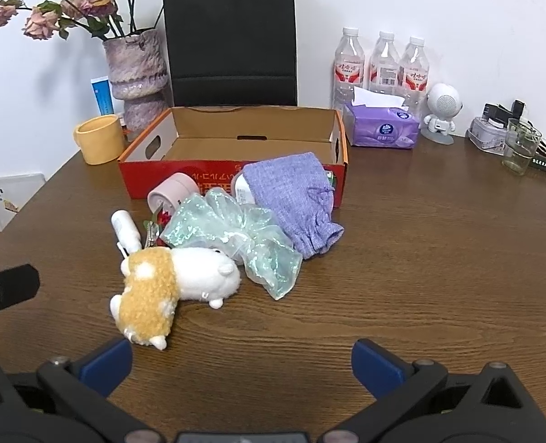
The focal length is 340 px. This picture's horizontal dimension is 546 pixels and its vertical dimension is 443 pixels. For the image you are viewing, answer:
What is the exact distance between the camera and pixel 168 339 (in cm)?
30.8

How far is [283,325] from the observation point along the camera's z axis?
324mm

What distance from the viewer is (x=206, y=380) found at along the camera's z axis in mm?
274

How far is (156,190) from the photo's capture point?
42.4cm

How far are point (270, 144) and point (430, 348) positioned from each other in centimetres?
47.4

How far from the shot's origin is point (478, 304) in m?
0.339

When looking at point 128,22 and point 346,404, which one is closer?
point 346,404

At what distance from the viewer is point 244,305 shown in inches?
13.48

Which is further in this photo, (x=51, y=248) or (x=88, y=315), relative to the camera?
(x=51, y=248)

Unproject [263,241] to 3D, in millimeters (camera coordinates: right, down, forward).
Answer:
(-10, 21, 358)

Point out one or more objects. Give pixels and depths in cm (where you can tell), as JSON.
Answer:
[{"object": "brown wooden table", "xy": [424, 287], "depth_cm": 36.1}, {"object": "red open-topped cardboard box", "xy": [234, 151]}, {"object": "yellow-and-white plush toy", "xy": [170, 283], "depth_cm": 31.1}, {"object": "lilac knitted pouch", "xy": [297, 201], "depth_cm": 38.4}, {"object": "crinkly mint cellophane bag", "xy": [234, 238], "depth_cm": 35.0}]

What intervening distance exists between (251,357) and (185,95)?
1.842ft

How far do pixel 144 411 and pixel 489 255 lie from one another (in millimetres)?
464

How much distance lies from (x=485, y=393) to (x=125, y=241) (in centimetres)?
41.2

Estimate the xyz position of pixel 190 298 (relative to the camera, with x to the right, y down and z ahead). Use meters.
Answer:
(-0.084, 0.078, 0.331)

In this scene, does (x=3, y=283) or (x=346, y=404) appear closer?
(x=3, y=283)

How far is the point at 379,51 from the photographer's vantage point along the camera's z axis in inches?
25.40

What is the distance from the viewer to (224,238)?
13.70 inches
